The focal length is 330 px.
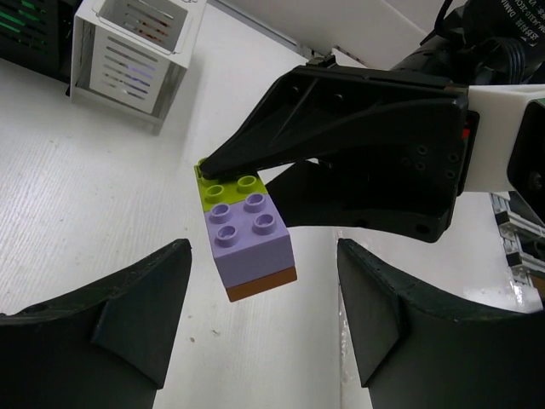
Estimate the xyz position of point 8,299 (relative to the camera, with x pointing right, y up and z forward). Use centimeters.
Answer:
(-24.3, -8.2, 30.1)

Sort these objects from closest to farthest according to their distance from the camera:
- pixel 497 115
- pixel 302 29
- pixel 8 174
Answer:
pixel 497 115, pixel 8 174, pixel 302 29

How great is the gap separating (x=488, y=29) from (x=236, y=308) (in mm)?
355

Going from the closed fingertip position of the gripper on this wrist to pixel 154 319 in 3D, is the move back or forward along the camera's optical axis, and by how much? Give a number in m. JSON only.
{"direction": "back", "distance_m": 0.044}

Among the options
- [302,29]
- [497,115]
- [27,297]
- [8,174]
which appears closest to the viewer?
[497,115]

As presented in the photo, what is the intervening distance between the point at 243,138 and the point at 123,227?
26.1 centimetres

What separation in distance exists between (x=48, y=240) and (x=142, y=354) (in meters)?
0.30

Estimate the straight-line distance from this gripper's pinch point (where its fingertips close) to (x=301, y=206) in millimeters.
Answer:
50

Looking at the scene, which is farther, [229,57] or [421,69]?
[229,57]

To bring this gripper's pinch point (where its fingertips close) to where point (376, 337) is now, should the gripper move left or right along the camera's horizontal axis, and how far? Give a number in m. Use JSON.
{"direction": "right", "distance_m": 0.034}

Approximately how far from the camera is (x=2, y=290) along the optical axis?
0.30m

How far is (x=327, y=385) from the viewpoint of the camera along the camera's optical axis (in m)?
0.43

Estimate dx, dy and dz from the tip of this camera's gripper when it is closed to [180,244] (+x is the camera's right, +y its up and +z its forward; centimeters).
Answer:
(-3.3, 0.2, -1.1)

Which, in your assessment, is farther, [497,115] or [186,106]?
[186,106]

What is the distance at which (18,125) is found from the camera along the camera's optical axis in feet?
1.19

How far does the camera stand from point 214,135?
492mm

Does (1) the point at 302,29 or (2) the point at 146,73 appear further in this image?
(1) the point at 302,29

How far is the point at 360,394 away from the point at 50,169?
1.549ft

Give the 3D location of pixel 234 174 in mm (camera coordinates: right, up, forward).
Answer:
(-20, 17, 165)

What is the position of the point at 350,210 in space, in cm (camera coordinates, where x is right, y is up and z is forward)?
(4.2, 0.0, 18.5)

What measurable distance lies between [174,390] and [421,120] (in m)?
0.34

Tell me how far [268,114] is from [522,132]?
12.2cm

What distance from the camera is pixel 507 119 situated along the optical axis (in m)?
0.15

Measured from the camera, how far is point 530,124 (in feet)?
0.47

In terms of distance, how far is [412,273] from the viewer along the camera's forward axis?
0.59m

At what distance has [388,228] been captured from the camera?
0.19 meters

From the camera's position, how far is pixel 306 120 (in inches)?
6.82
